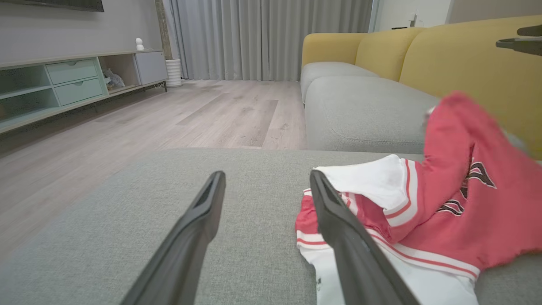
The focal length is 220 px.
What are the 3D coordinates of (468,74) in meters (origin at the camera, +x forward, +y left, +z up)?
(0.860, -0.794, 0.315)

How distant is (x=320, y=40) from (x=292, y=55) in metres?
0.896

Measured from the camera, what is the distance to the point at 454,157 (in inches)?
12.54

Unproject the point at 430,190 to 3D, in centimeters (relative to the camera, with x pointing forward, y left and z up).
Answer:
(27.4, -20.4, -4.8)

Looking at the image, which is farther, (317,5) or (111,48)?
(317,5)

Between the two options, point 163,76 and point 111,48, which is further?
point 163,76

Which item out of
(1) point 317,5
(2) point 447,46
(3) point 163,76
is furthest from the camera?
(1) point 317,5

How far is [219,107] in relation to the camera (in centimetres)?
207.0

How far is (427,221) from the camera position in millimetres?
234

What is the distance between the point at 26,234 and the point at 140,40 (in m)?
2.447

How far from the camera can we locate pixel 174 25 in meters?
3.324

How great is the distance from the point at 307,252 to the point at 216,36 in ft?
12.362

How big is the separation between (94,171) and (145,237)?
1.102 m

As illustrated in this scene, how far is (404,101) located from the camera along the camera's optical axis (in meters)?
0.806

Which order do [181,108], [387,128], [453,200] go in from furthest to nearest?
[181,108]
[387,128]
[453,200]

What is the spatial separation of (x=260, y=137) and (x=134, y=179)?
43.69 inches

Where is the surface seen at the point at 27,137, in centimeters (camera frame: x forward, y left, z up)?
(142.5, 173.4, 11.1)

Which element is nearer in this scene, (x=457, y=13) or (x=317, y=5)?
(x=457, y=13)

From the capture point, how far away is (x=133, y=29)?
8.292 ft

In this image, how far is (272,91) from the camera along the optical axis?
8.941ft

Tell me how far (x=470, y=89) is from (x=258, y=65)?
118.98 inches

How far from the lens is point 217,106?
2129mm

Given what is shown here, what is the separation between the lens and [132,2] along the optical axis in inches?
97.38
